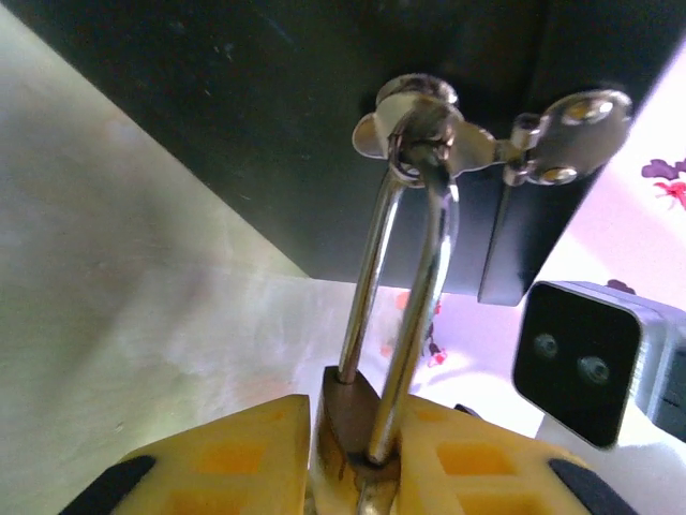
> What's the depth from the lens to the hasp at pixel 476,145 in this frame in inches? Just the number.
2.2
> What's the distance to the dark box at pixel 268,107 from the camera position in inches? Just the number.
2.5
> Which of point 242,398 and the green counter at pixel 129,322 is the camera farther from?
point 242,398
